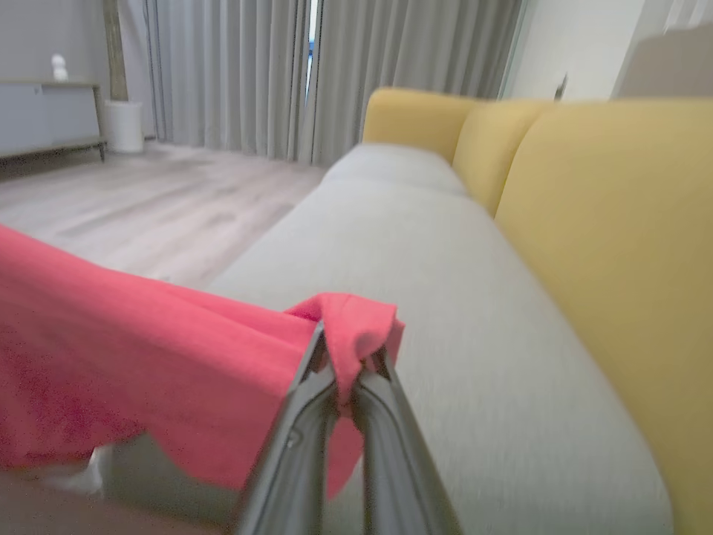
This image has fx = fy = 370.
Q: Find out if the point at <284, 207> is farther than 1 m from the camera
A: Yes
